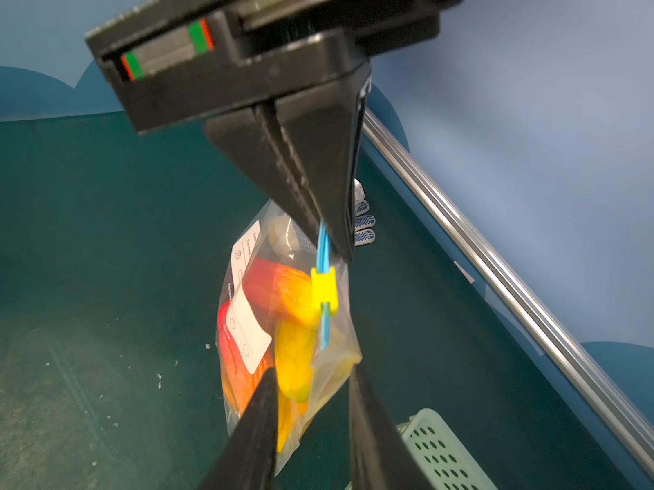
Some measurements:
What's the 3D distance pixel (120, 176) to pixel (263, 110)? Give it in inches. It's about 20.6in.
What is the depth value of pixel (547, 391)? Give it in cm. The camera is 47.0cm from pixel (547, 391).
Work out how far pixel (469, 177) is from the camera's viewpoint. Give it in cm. Close to 50.2cm.
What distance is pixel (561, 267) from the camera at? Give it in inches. That's 17.0in.
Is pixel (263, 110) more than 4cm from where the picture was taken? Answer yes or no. Yes
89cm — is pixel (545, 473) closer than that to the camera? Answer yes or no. Yes
